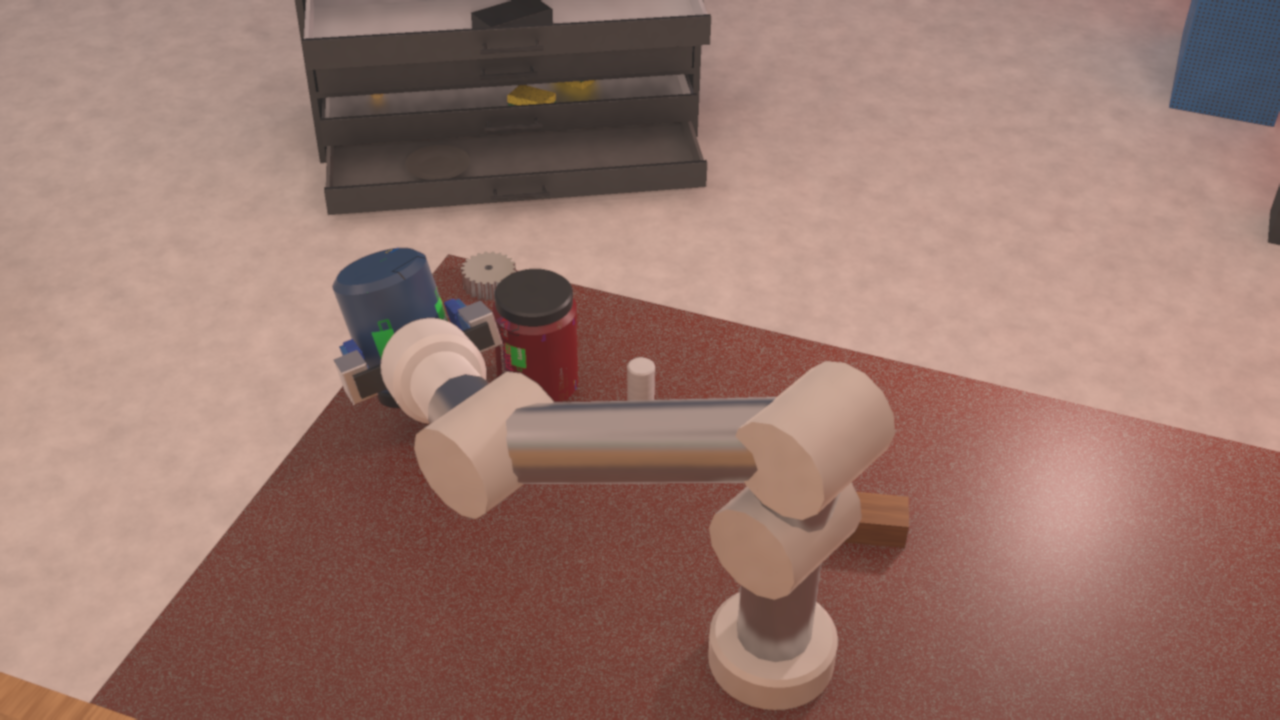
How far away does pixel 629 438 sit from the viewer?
97.7 cm

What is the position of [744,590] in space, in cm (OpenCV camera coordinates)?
(7.6, 16.8, 106.3)

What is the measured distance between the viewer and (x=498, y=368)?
4.388ft

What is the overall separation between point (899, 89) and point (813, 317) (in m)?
0.938

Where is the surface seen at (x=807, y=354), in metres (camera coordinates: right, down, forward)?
(0.162, -0.005, 1.411)

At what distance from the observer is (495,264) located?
1.482m

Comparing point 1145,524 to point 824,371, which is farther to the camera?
point 1145,524

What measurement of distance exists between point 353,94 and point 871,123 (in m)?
1.200

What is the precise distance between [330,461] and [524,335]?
0.206 meters

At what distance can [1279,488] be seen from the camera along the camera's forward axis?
1.279 metres

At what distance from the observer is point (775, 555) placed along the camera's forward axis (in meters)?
0.988

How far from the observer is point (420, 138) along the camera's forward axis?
3.182 metres

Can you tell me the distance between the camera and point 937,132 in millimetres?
3416

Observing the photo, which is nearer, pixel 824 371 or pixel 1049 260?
pixel 824 371

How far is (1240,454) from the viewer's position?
4.302 ft

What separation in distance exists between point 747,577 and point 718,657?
0.101 m

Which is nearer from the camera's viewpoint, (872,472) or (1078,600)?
(1078,600)
